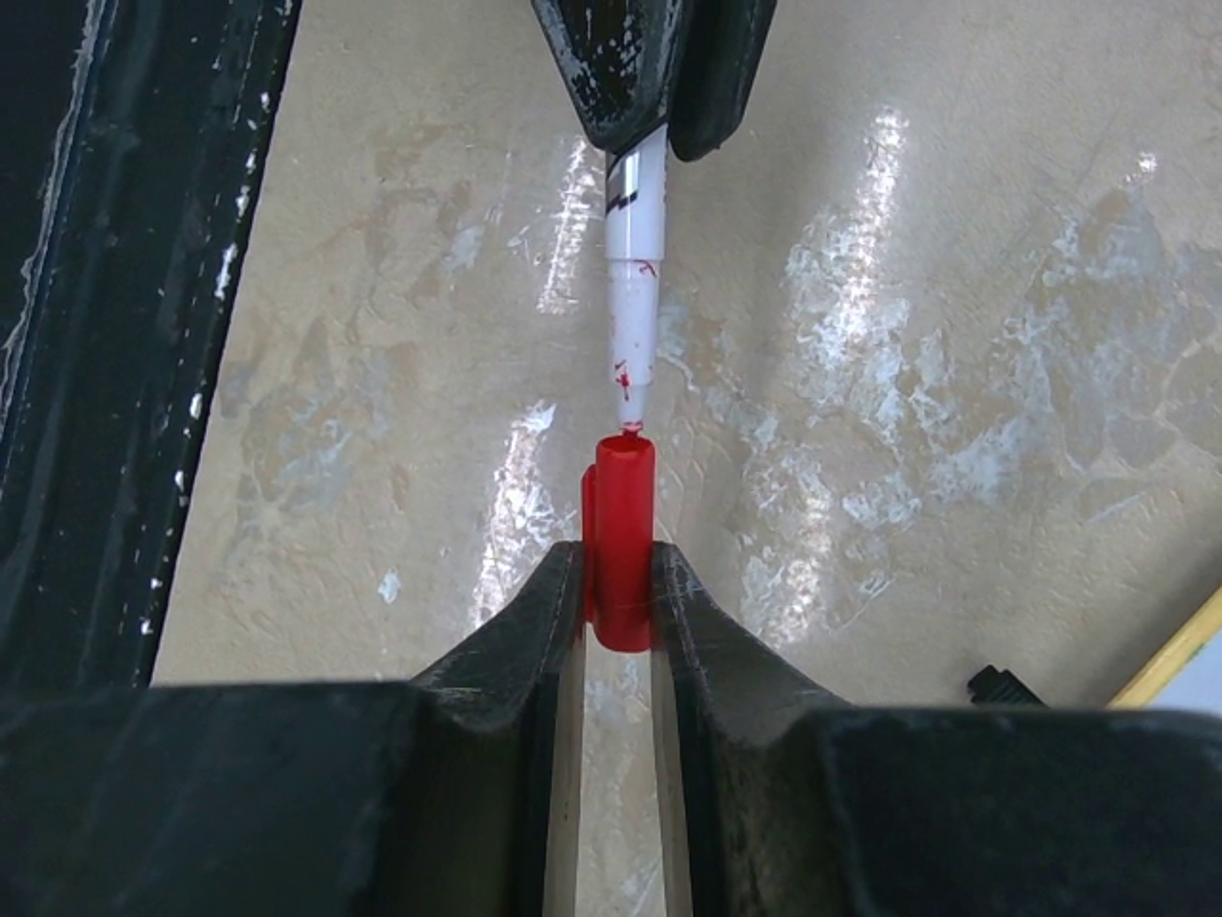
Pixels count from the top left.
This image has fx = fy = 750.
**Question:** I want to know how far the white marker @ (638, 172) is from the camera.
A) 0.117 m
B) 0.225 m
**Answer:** A

